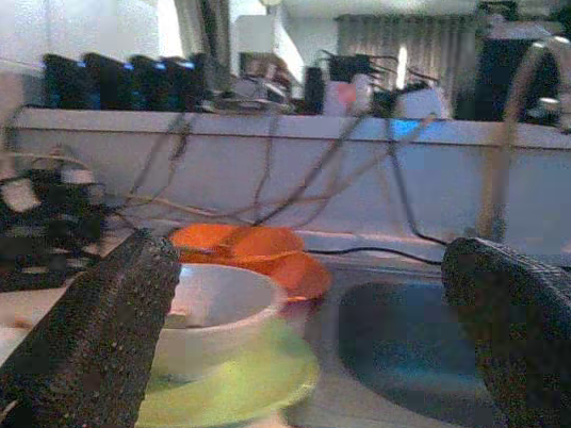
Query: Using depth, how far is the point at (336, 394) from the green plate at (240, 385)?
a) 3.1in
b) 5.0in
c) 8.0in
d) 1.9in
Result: a)
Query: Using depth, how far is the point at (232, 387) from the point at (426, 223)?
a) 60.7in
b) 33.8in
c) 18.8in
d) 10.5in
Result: c)
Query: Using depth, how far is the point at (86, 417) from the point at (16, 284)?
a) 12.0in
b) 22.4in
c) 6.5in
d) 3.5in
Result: b)
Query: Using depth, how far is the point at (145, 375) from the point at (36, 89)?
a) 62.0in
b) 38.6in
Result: b)
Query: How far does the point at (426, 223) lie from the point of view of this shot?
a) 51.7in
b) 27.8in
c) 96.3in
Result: b)
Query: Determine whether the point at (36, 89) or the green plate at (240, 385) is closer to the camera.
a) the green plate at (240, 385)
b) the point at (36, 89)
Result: a)
